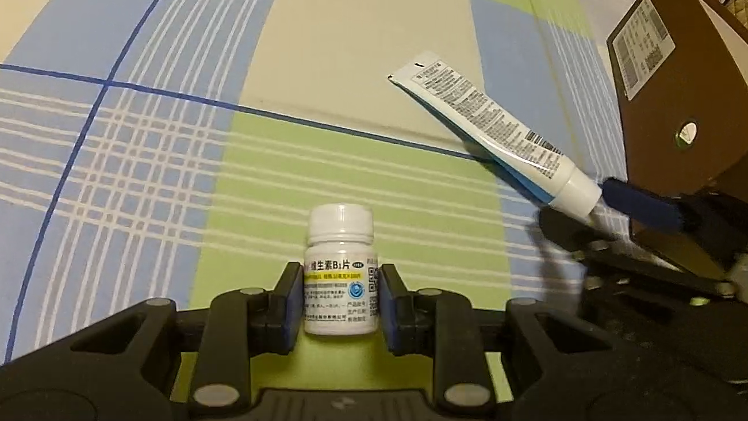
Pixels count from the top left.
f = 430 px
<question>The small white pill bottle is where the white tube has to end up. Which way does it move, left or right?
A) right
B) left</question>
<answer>B</answer>
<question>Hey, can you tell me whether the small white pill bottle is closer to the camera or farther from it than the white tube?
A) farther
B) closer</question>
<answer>B</answer>
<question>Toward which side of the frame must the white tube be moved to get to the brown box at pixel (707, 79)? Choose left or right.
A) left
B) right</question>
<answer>B</answer>
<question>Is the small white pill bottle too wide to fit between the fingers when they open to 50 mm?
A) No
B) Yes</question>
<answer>A</answer>
